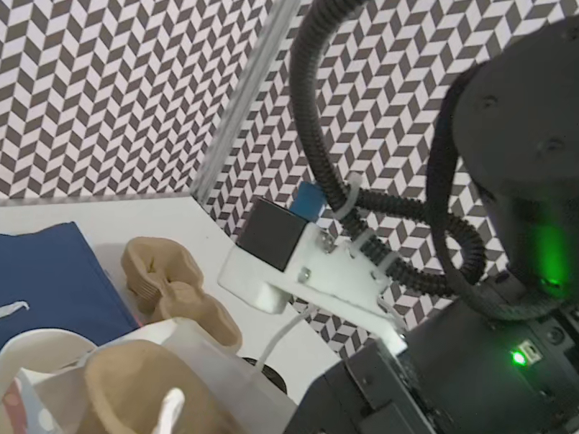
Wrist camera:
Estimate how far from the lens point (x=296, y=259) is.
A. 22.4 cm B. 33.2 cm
A
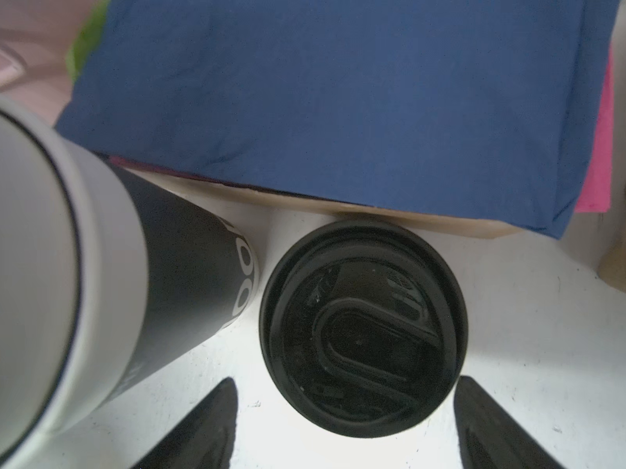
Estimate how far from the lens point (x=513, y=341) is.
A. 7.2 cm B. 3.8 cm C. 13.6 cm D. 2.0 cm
C
